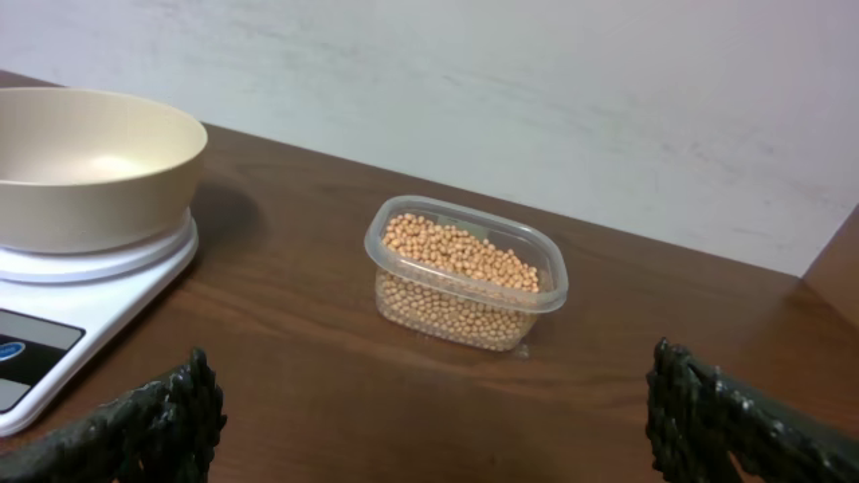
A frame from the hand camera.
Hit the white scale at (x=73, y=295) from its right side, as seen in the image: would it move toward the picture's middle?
No
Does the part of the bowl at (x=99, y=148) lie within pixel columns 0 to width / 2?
Yes
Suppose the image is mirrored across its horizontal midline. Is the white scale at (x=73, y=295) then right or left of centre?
Left
